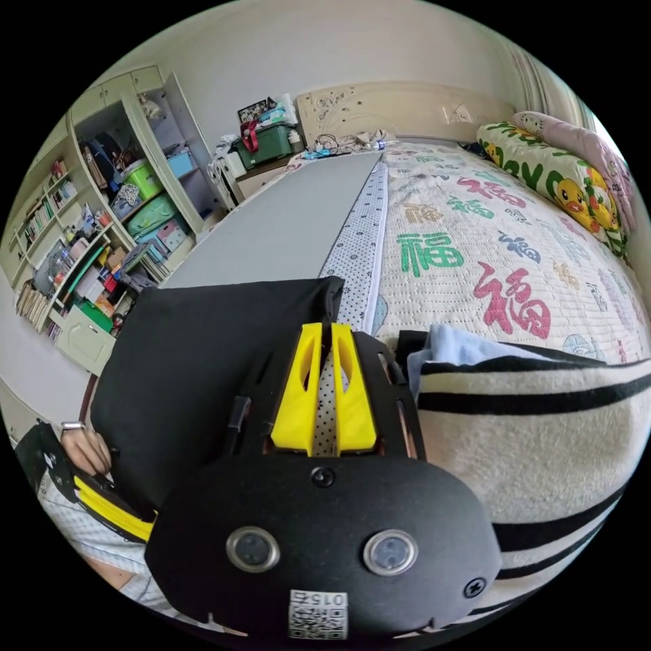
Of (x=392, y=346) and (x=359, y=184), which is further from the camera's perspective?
(x=359, y=184)

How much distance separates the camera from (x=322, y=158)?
109.0 centimetres

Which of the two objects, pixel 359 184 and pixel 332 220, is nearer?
pixel 332 220

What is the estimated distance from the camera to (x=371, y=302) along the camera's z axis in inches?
9.11

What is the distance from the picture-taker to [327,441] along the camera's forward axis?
0.522ft

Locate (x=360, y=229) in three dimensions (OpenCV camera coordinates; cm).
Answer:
(6.3, -19.0, 33.1)

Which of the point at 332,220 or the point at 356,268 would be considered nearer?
the point at 356,268

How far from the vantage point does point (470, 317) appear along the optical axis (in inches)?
7.51

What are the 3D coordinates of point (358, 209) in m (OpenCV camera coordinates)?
(0.072, -0.275, 0.386)

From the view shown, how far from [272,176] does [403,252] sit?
1.770 m

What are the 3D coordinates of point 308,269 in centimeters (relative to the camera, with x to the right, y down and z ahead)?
(-2.8, -9.5, 29.2)

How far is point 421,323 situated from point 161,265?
257.9 cm

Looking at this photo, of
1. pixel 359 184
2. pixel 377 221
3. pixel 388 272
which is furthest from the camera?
pixel 359 184

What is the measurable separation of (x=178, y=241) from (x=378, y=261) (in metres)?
2.749

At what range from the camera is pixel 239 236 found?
46.6 centimetres

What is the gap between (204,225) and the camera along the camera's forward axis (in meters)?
2.047

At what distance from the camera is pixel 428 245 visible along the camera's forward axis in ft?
0.907

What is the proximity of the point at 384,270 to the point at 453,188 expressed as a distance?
44.4cm

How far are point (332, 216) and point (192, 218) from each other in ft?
8.012

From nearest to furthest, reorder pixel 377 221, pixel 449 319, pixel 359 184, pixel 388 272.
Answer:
pixel 449 319 → pixel 388 272 → pixel 377 221 → pixel 359 184

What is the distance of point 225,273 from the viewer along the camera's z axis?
0.362 metres

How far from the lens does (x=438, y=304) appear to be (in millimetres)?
212

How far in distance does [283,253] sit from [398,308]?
23.8 cm
